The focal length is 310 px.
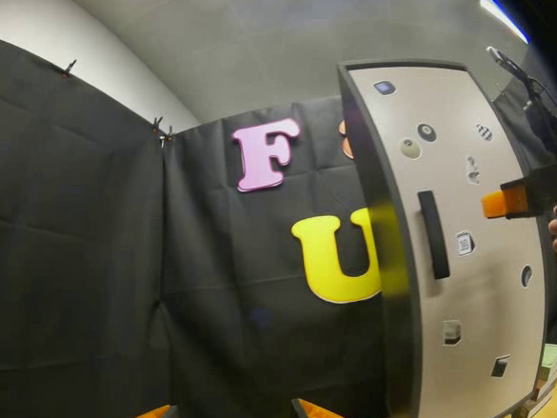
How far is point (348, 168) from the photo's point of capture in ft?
3.484

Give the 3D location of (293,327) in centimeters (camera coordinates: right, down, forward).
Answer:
(5.5, 40.1, 85.2)

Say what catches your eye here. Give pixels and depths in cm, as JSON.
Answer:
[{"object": "cabinet", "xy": [465, 246], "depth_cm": 43.8}]

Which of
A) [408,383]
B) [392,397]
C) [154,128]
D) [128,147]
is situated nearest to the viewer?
[408,383]

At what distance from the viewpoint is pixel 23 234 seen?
2.011 feet

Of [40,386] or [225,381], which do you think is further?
[225,381]

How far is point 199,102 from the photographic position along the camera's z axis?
117.71 inches

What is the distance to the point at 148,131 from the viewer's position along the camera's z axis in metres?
1.392

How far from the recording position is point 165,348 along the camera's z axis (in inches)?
36.38

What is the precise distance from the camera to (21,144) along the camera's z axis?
67.8cm

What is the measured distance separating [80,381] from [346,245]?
92.9 cm

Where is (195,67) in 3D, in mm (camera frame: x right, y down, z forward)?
(-705, -1564, 2514)

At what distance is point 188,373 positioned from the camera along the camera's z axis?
2.844 feet

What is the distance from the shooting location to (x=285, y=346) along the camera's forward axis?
83.3 cm

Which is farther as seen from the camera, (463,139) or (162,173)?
(162,173)

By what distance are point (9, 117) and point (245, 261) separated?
38.97 inches

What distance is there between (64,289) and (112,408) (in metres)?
0.449

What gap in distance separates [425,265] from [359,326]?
462mm
